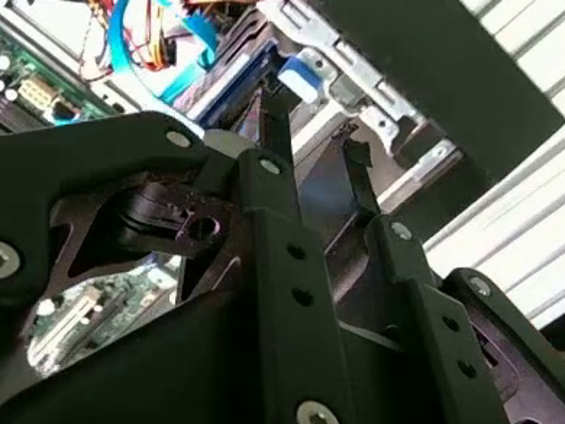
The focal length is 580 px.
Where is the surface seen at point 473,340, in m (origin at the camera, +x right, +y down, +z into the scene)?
(0.031, 0.021, 0.094)

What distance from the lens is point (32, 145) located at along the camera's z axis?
0.289 feet

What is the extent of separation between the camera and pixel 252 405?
0.068 meters

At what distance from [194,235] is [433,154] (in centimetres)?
14.8

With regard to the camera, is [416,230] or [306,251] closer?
[306,251]

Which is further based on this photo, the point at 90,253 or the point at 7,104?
the point at 7,104

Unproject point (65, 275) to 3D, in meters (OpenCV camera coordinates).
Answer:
(-0.037, 0.011, 0.097)

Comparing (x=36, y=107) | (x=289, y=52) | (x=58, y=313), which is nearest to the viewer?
(x=289, y=52)

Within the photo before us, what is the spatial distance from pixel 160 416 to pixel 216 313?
21mm

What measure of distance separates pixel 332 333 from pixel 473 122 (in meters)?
0.166

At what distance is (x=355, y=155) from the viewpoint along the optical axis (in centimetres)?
15.3

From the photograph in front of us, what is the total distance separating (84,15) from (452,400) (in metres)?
0.356

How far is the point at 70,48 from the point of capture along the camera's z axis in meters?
0.371

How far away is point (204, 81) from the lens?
0.909 feet

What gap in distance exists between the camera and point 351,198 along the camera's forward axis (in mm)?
138

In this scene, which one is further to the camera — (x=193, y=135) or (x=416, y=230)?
(x=416, y=230)

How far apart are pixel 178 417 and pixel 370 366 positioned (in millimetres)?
33

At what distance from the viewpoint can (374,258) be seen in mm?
120

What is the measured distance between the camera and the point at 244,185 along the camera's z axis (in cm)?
11.0

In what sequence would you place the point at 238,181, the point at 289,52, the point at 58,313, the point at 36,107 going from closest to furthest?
the point at 238,181
the point at 289,52
the point at 36,107
the point at 58,313

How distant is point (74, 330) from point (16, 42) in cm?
23.6

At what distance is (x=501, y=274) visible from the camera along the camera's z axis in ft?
1.595

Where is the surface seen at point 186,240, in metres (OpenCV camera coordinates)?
(-0.019, 0.006, 0.113)
